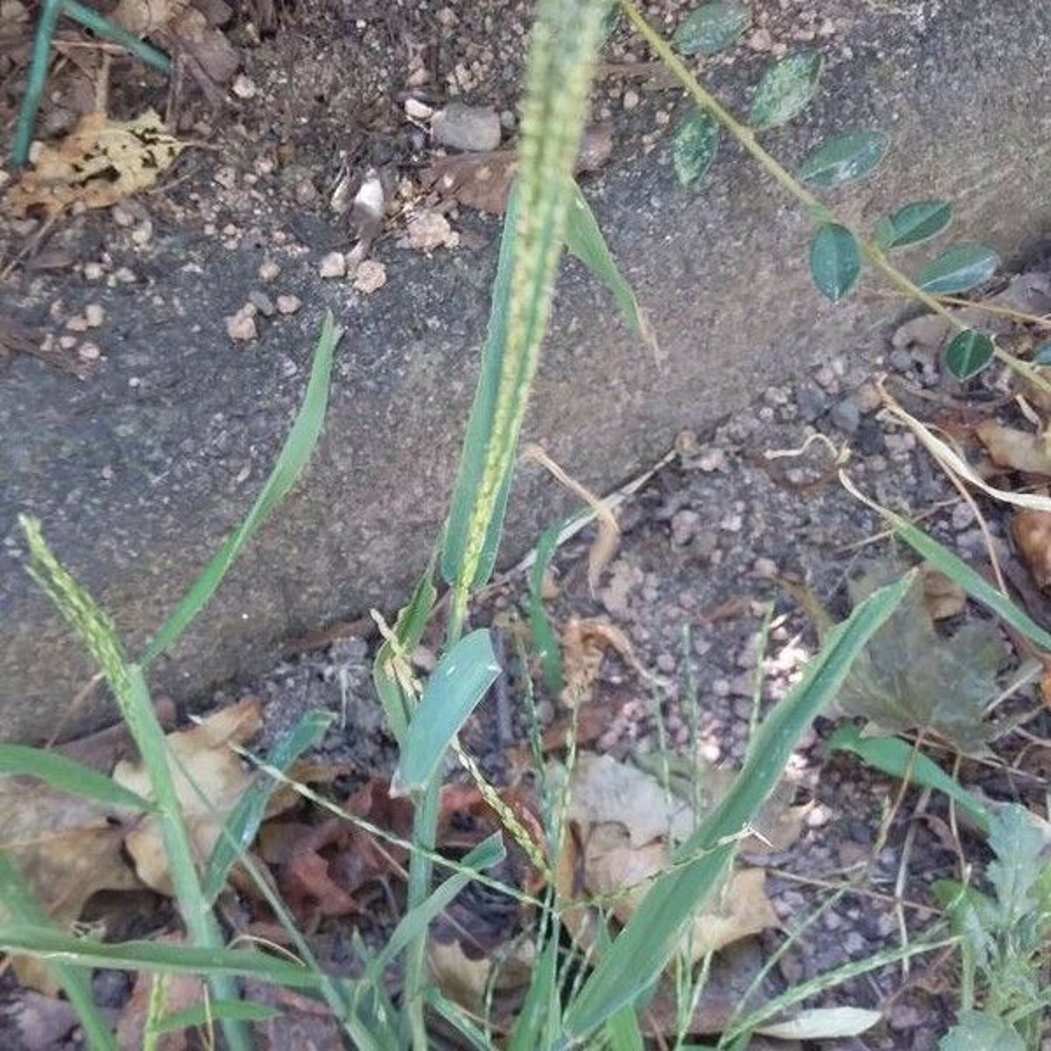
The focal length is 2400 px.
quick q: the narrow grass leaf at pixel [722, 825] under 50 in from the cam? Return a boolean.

True

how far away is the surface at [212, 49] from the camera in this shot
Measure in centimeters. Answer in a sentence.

The distance between the lens and the surface at [212, 49] is 74.1 cm.

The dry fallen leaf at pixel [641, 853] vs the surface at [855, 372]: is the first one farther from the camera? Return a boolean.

False

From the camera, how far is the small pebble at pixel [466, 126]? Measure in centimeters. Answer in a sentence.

Looking through the camera, the small pebble at pixel [466, 126] is about 73.9 cm away.

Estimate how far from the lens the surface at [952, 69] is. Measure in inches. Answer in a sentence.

The distance from the camera to the surface at [952, 69] is 30.5 in.

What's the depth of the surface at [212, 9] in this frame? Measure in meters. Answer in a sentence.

The estimated depth of the surface at [212, 9] from the camera is 0.743 m.

